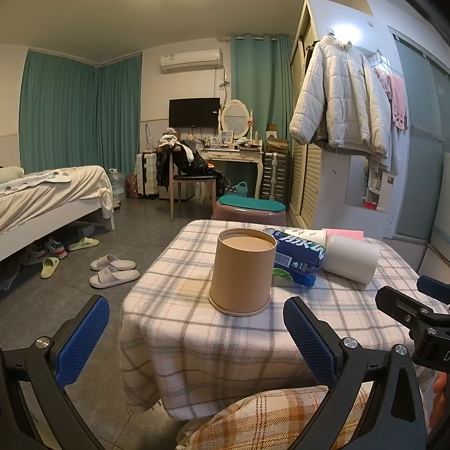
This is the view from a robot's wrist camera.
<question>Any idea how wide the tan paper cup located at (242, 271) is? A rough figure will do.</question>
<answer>Approx. 7 centimetres</answer>
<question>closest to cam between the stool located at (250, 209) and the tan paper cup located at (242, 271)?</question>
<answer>The tan paper cup</answer>
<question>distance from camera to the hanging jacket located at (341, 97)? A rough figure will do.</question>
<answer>Approx. 76 centimetres</answer>
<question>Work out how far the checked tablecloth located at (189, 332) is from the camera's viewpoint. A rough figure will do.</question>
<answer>Approx. 23 centimetres</answer>
